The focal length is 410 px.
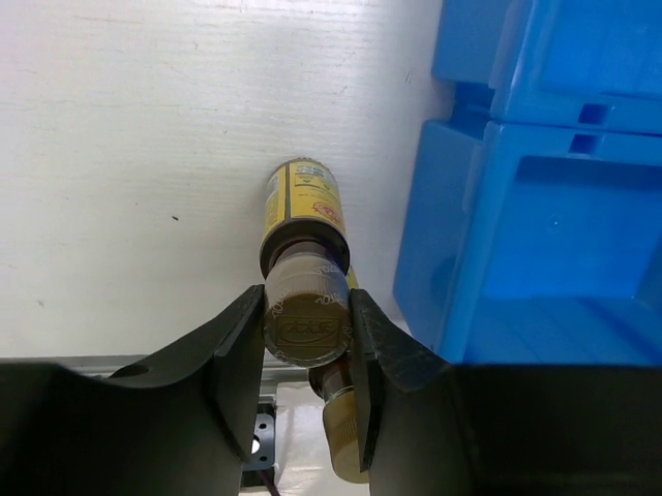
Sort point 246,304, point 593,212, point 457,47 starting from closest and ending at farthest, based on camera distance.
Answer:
point 246,304 < point 457,47 < point 593,212

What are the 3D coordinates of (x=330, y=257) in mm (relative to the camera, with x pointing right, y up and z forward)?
(3, -2, 156)

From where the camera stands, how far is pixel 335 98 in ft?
0.79

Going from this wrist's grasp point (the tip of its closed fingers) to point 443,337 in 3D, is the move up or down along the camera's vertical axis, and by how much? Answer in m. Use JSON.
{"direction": "down", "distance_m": 0.024}

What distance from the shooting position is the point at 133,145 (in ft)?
0.78

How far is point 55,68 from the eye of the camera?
217 millimetres

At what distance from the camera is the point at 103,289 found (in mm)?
277

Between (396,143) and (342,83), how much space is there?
0.05 m

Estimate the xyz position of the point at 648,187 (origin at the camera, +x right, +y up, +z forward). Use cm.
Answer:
(23.4, 4.6, 28.9)

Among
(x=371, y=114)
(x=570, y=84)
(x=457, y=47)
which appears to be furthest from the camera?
(x=371, y=114)

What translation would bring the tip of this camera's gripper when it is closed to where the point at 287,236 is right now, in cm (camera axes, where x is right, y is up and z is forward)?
(-0.9, 2.3, 1.6)

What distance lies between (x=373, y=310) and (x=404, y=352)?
0.03 metres

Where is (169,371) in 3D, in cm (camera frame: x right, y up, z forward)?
(-2.8, -2.1, 7.3)

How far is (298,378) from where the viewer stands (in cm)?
33.1

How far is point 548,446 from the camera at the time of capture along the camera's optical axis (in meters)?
0.03

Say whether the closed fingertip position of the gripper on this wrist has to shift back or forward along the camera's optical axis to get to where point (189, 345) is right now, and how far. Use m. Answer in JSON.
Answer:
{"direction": "back", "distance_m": 0.059}

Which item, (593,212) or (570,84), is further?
(593,212)

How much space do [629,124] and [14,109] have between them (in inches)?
11.72

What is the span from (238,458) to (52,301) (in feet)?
0.79

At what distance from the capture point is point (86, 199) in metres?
0.25

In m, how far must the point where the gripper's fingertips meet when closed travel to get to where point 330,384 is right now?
0.05

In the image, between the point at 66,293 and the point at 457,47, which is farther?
the point at 66,293

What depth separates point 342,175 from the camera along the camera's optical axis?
0.26m

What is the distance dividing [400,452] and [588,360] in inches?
9.92

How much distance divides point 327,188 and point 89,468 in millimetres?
176

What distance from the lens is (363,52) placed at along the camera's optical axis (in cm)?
23.2

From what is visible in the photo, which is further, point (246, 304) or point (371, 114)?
point (371, 114)
